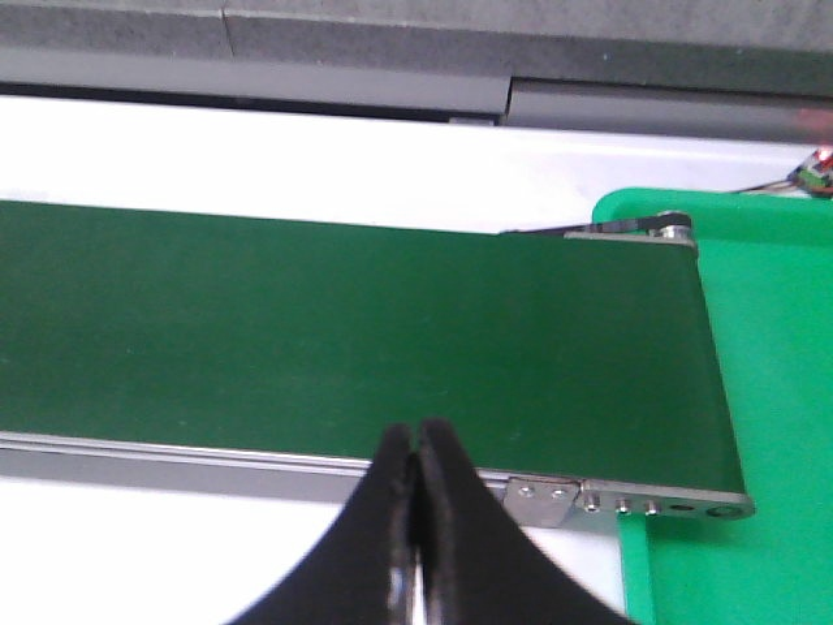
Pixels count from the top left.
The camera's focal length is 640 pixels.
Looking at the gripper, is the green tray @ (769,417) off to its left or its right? right
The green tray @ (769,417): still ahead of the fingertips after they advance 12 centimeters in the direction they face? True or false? true
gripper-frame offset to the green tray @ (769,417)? 21.3 centimeters to the right, 13.5 centimeters down, 24.7 centimeters forward
